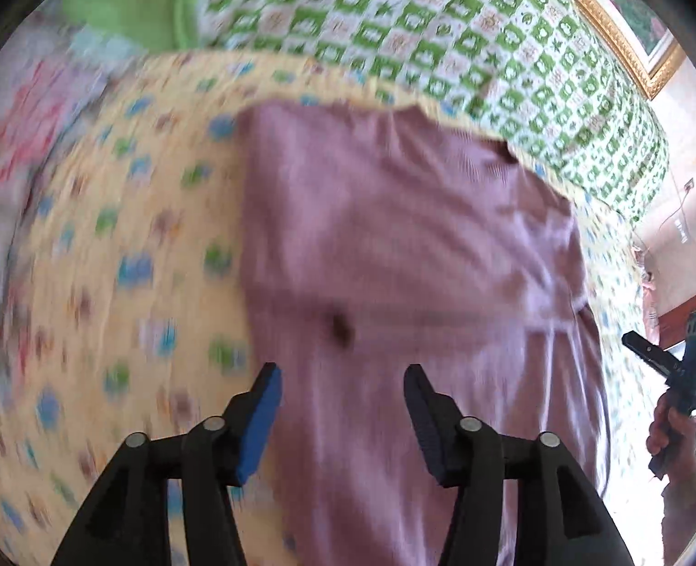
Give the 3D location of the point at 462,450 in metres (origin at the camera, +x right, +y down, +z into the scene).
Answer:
(0.032, 0.046, 0.063)

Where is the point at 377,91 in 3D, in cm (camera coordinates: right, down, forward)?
(3.6, -23.2, 28.2)

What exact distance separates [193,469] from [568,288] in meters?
0.403

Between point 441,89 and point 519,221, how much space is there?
0.224m

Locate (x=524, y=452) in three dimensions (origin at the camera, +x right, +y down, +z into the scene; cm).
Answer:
(5.3, 4.9, 6.0)

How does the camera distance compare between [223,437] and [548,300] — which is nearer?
[223,437]

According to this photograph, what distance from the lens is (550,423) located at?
20.0 cm

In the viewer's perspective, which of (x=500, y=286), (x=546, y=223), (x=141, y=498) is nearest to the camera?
(x=141, y=498)

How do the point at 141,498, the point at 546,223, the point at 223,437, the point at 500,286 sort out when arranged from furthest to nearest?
the point at 546,223
the point at 500,286
the point at 223,437
the point at 141,498

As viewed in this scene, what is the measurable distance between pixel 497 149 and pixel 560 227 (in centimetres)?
13.8

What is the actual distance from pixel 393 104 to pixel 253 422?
339mm

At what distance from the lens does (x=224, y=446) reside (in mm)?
63

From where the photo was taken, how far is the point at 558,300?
26.6 centimetres

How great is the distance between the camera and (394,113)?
10.73 inches

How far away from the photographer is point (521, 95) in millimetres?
307

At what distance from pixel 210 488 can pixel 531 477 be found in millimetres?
83

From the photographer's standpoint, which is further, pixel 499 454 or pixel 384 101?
pixel 384 101

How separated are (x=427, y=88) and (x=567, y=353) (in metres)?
0.390

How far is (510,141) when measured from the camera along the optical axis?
388mm

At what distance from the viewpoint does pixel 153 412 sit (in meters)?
0.117

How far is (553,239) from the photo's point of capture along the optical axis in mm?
297

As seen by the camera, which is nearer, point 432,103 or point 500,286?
point 500,286

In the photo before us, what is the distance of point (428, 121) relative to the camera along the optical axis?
282 millimetres
